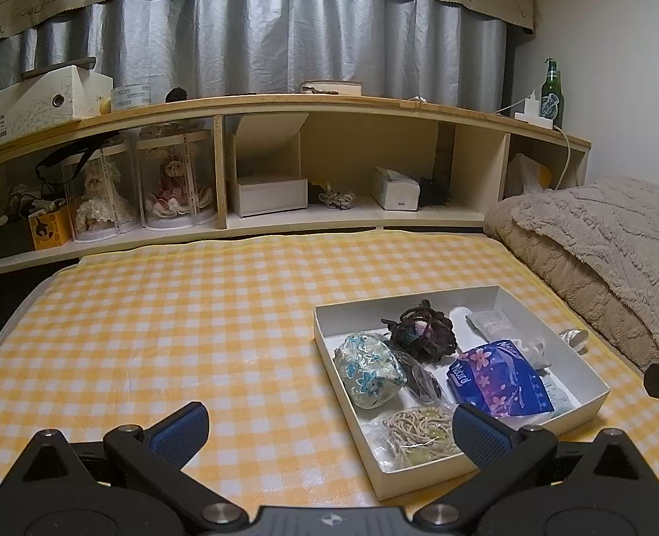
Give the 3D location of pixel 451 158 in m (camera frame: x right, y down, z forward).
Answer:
(0.384, -0.357, 1.106)

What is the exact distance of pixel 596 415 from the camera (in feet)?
1.187

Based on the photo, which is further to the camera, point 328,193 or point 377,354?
point 328,193

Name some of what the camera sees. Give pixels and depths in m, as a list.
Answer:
- checked cloth [157, 334]: 0.484 m

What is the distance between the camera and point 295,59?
0.949 m

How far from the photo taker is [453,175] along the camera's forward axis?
1.110m

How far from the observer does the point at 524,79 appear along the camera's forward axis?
3.706ft

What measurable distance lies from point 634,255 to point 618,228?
0.219 feet

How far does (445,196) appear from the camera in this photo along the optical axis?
1.087 meters

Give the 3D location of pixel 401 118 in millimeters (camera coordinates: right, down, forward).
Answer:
(208, -445, 1018)

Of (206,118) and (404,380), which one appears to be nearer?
(404,380)

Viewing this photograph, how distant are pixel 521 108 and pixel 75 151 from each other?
4.052 feet

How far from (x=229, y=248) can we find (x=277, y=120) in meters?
0.319

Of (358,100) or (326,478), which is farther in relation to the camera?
(358,100)

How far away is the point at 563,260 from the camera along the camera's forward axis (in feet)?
2.141

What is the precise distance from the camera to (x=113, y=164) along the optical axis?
751 millimetres

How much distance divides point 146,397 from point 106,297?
262 mm

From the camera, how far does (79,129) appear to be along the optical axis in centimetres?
59.8
